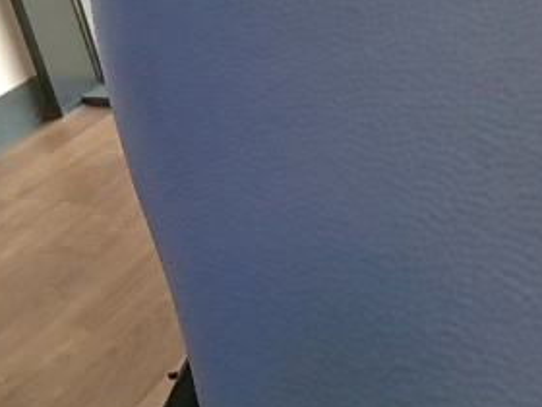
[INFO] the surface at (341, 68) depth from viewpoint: 3in
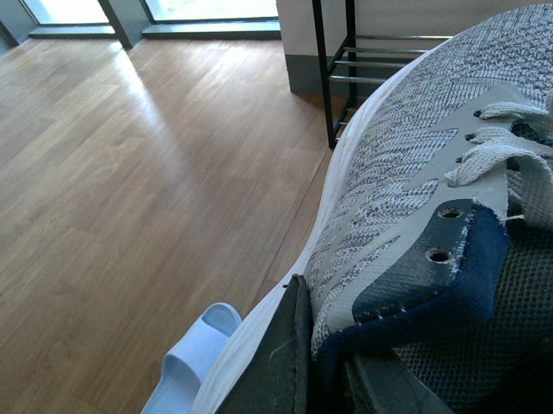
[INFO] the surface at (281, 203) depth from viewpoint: 32in
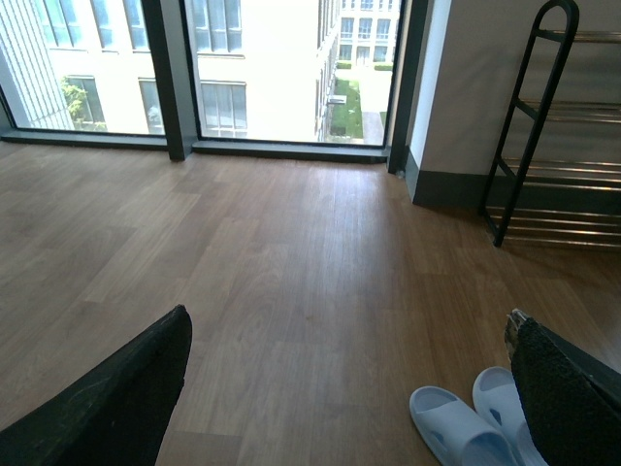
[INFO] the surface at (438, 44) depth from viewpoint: 42in
